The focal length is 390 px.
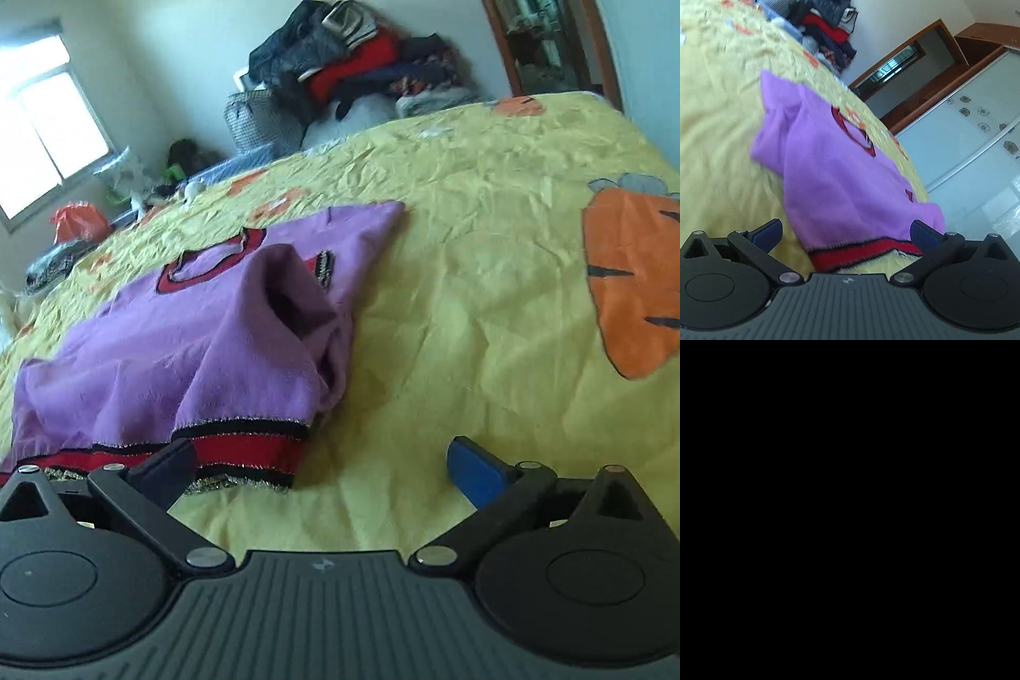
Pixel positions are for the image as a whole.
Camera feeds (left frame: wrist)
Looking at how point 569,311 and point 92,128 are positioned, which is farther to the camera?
point 92,128

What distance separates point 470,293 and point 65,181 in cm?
294.1

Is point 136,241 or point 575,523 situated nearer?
point 575,523

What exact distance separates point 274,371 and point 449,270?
136mm

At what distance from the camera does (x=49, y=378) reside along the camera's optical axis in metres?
0.33

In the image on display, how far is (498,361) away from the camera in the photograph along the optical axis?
0.571 feet

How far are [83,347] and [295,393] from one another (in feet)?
1.38

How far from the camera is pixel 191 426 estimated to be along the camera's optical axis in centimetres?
17.9

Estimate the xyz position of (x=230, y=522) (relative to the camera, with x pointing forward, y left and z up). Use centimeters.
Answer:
(16.2, 5.0, -8.4)

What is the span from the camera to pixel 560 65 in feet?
8.97

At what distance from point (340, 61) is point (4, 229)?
7.395 feet

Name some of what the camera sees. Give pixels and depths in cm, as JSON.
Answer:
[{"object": "yellow bed sheet", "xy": [485, 293], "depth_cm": 21.3}]

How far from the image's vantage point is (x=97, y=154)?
7.549 feet

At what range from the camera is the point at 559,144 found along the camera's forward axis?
34.6 cm

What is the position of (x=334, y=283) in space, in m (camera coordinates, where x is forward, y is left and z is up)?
(0.274, 0.004, 0.040)

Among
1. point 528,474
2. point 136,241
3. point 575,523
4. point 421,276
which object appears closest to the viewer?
point 575,523

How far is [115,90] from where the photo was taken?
234.0 centimetres

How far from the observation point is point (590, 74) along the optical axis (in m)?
2.48
